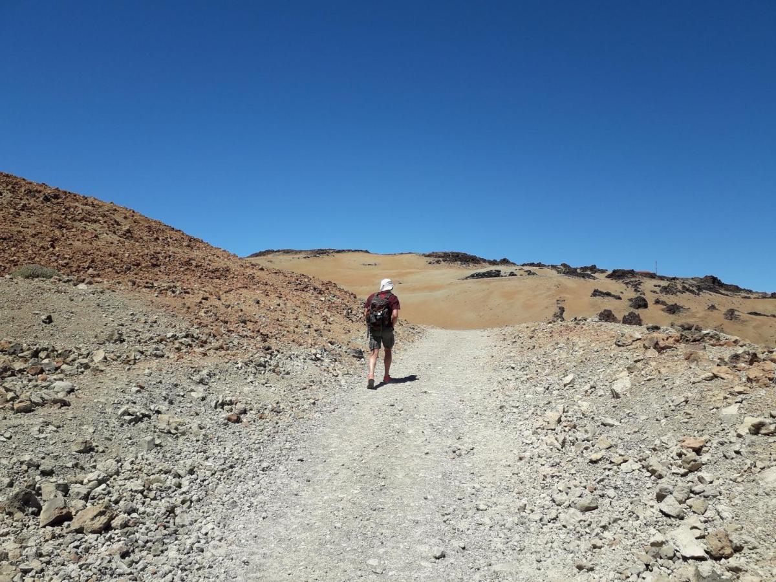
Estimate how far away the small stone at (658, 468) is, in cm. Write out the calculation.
Opposite edges: (646, 461), (666, 476)
Actual size ≈ 26.6 cm
Size in pixels = √((666 − 646)² + (476 − 461)²) = 25 px
Focal length ≈ 510 px
Depth = focal length × actual size / size in pixels = 510 × 26.6 / 25 = 542.6 cm
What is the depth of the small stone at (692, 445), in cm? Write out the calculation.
Opposite edges: (680, 443), (706, 444)
Actual size ≈ 27.9 cm
Size in pixels = √((706 − 680)² + (444 − 443)²) = 26 px
Depth = focal length × actual size / size in pixels = 510 × 27.9 / 26 = 547.3 cm
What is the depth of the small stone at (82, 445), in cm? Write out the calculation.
Opposite edges: (71, 448), (93, 446)
Actual size ≈ 26.8 cm
Size in pixels = √((93 − 71)² + (448 − 446)²) = 22 px
Depth = focal length × actual size / size in pixels = 510 × 26.8 / 22 = 621.3 cm
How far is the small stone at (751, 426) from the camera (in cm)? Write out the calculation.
Opposite edges: (736, 433), (766, 421)
Actual size ≈ 33.4 cm
Size in pixels = √((766 − 736)² + (433 − 421)²) = 32 px
Depth = focal length × actual size / size in pixels = 510 × 33.4 / 32 = 532.3 cm
